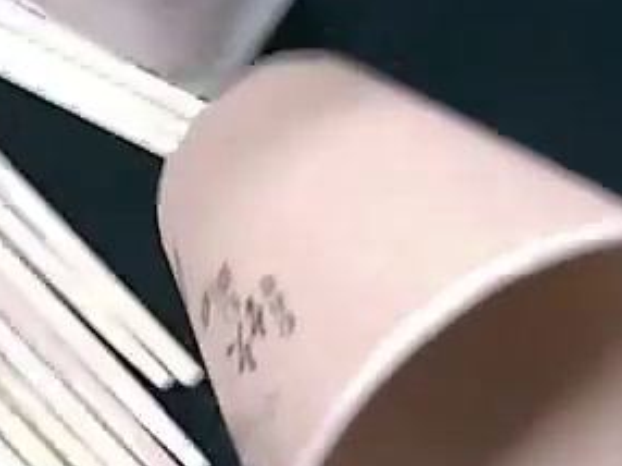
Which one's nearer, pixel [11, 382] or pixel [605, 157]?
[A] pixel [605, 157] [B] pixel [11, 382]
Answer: B
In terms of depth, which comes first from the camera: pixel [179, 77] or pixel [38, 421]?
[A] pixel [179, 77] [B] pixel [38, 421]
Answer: B
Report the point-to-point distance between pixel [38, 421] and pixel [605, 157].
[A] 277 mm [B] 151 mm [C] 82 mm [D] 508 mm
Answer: B
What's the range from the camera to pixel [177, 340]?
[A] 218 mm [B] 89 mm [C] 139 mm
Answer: A
